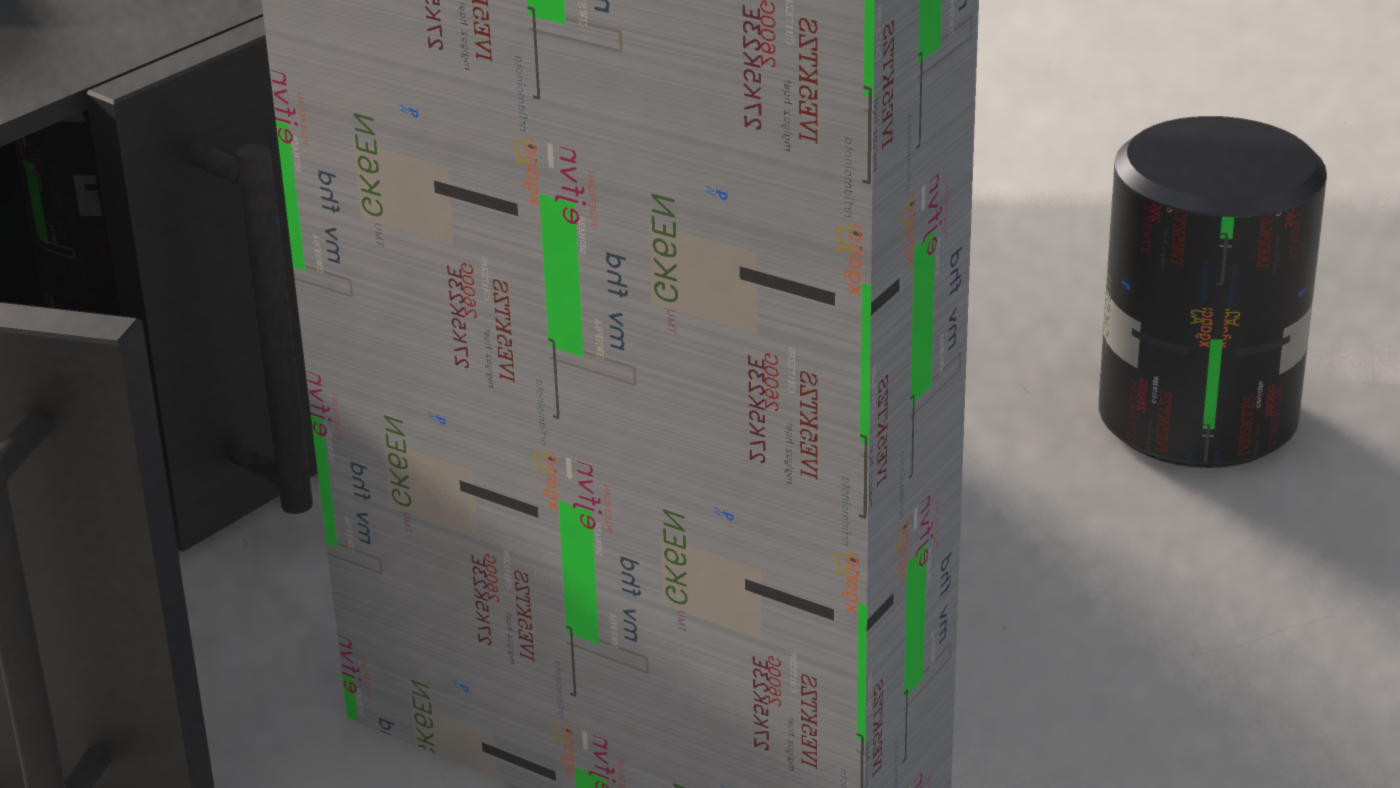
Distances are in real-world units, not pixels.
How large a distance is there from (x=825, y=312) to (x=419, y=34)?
13.2 centimetres

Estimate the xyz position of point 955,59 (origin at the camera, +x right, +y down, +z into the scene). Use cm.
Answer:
(6.3, -8.3, 64.4)

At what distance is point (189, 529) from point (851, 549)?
318mm

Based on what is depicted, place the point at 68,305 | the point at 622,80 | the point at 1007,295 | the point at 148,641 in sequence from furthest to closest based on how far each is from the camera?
the point at 1007,295, the point at 68,305, the point at 148,641, the point at 622,80

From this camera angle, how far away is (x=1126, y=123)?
119.6cm

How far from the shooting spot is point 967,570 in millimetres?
898

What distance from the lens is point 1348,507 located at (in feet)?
3.04

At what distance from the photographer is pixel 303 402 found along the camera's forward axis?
937 millimetres

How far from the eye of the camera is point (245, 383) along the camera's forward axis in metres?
0.91

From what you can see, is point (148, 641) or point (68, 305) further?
point (68, 305)

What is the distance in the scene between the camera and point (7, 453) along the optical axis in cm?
69.7

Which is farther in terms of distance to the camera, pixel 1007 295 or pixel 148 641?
pixel 1007 295

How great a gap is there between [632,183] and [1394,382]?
1.443 ft

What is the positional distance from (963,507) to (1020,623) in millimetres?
71

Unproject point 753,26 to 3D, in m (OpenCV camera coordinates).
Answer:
(0.013, -0.088, 0.620)

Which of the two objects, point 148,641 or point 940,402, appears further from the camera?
point 148,641

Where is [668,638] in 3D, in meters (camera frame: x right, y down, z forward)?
(-0.009, 0.069, 0.736)

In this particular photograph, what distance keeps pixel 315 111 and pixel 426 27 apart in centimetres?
5.4

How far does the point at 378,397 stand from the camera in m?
0.76

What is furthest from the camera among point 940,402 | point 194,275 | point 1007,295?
point 1007,295

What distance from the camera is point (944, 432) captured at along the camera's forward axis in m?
0.70

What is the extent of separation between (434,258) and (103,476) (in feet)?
0.36

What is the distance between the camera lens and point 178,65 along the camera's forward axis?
2.775 ft
